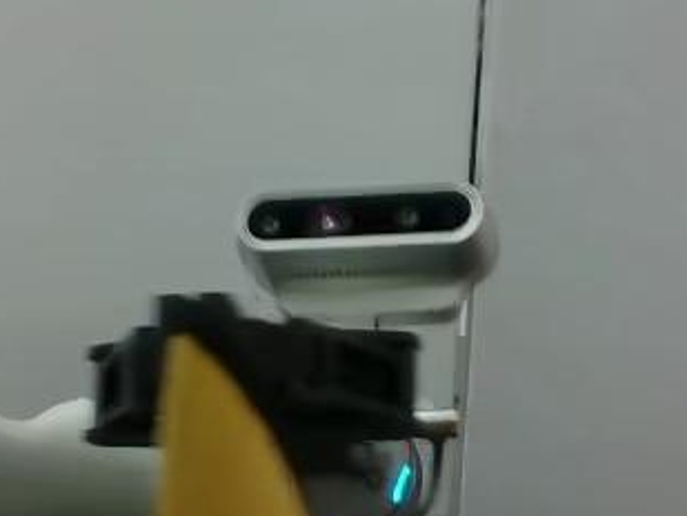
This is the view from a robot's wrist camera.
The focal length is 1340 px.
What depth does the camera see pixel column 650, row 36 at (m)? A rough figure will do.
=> Somewhere near 0.82 m.
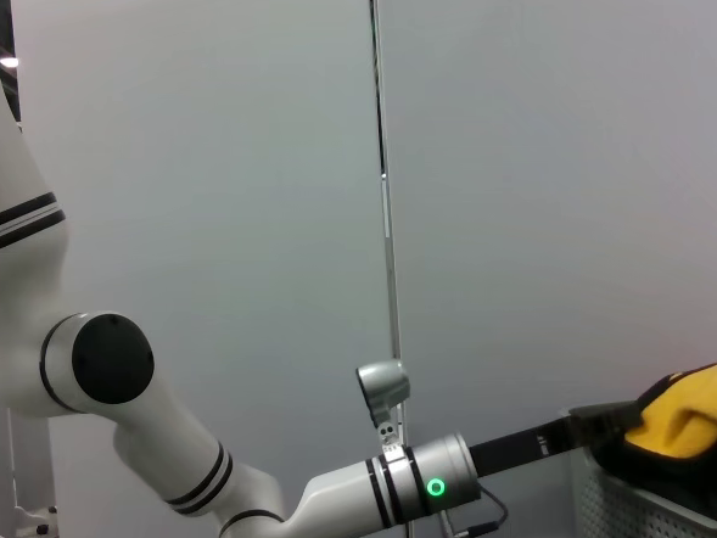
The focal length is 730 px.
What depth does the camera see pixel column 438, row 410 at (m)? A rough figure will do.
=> Somewhere near 0.81 m.
